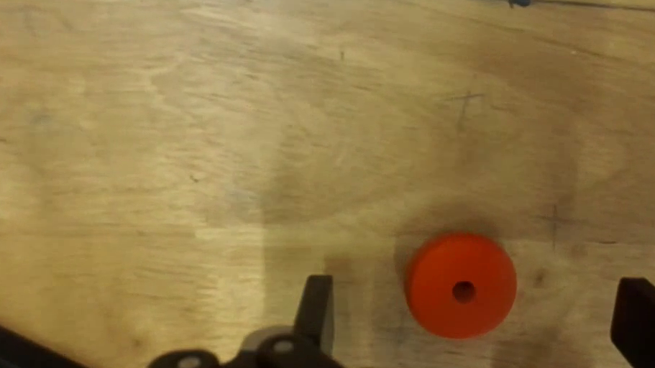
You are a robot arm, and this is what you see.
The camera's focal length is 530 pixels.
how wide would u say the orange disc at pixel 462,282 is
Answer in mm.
36 millimeters
